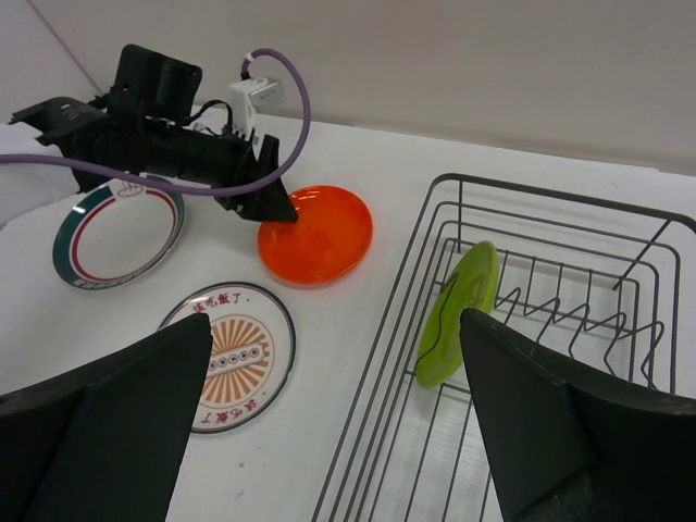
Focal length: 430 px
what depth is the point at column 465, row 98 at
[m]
0.562 m
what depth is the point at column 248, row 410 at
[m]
0.460 m
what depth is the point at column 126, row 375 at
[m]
0.094 m
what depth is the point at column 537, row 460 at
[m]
0.087 m
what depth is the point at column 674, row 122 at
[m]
0.492 m
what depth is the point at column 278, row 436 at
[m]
0.447 m
